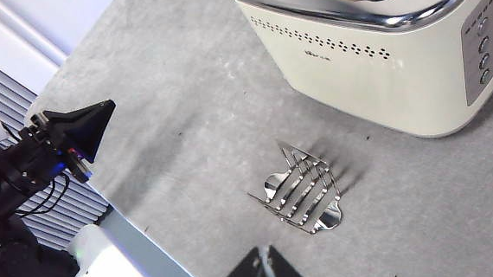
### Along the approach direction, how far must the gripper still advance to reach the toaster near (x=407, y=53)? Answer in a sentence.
The toaster near (x=407, y=53) lies ahead of the gripper tips, along the gripper axis, by 211 mm.

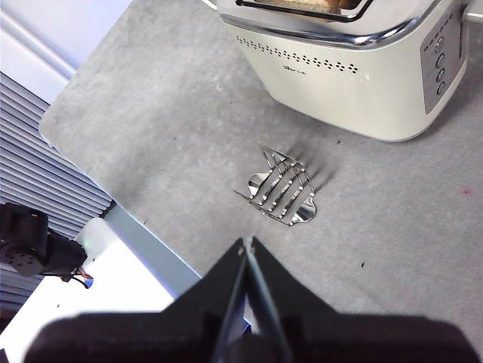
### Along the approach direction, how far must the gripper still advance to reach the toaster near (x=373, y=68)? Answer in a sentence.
The toaster near (x=373, y=68) lies ahead of the gripper tips, along the gripper axis, by 212 mm.

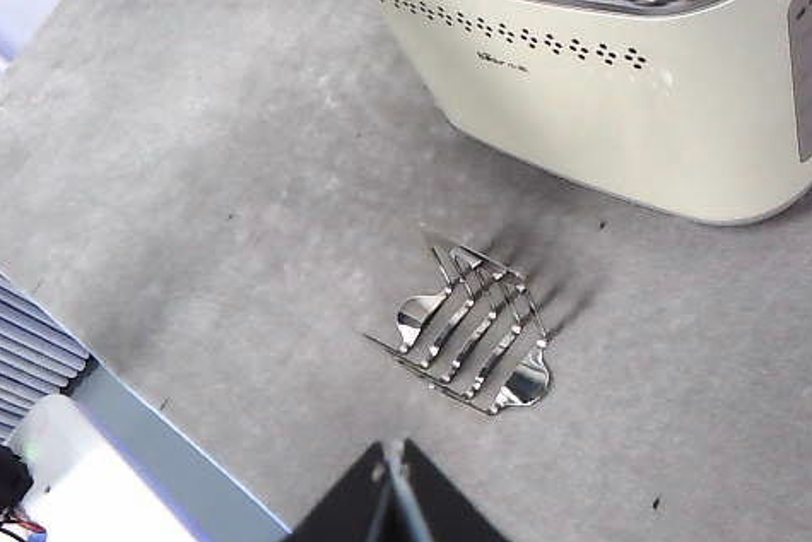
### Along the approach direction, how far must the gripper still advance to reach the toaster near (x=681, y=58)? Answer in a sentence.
The toaster near (x=681, y=58) lies ahead of the gripper tips, along the gripper axis, by 212 mm.

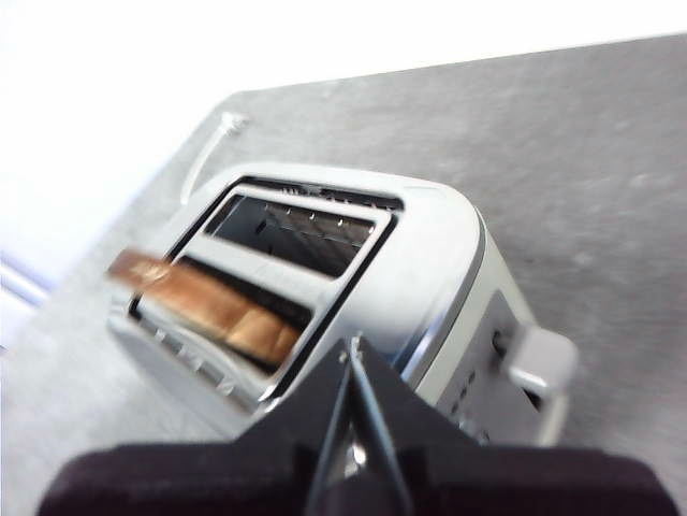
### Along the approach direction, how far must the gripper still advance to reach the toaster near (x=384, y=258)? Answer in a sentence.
The toaster near (x=384, y=258) lies ahead of the gripper tips, along the gripper axis, by 95 mm.

